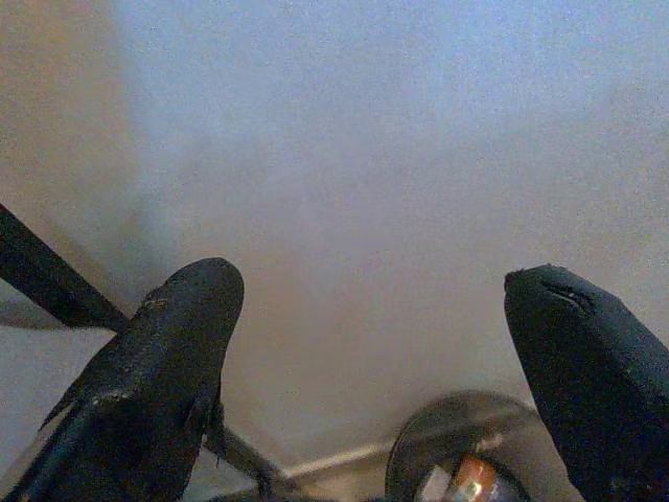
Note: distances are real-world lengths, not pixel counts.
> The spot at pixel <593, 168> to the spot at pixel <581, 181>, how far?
About 1.4 cm.
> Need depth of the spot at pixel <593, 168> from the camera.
About 37.7 cm.
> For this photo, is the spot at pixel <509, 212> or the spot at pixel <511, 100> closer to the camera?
The spot at pixel <511, 100>.
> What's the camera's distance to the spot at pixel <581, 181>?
About 38.6 cm.
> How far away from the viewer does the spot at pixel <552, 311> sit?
About 8.0 cm.
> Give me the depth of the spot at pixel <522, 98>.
About 30.9 cm.
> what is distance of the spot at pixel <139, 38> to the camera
About 22.9 cm.
